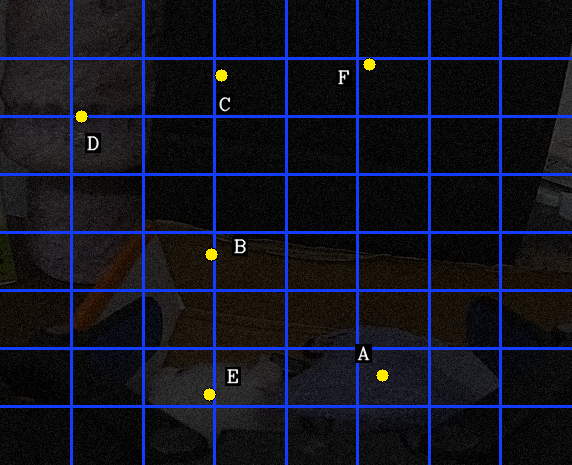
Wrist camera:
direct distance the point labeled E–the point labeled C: 18 cm
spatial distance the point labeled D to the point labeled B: 12 cm
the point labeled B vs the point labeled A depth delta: 15 cm
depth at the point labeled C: 27 cm
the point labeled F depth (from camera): 27 cm
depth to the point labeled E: 19 cm
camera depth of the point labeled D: 28 cm
